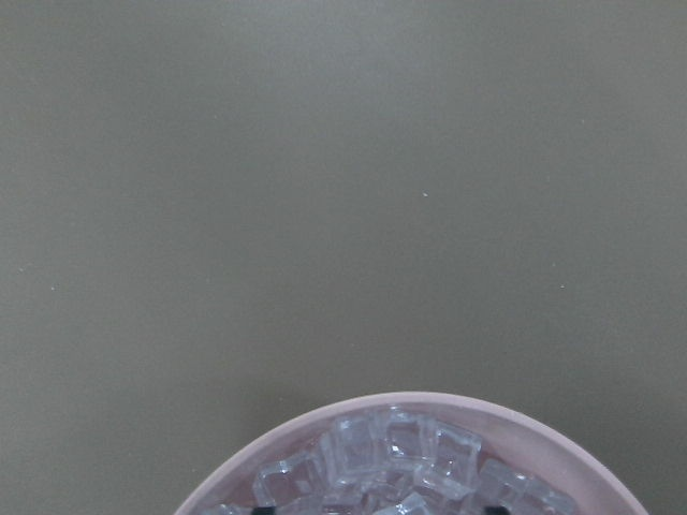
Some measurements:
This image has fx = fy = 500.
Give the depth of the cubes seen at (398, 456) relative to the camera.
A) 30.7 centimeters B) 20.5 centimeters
B)
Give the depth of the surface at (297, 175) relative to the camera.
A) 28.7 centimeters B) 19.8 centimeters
A)
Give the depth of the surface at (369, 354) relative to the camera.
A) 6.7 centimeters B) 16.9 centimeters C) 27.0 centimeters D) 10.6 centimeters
C)
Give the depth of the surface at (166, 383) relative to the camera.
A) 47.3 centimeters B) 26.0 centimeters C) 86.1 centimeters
B)
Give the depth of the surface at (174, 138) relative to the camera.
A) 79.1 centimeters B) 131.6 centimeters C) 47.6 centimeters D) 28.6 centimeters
D)
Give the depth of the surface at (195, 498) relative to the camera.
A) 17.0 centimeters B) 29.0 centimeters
A)
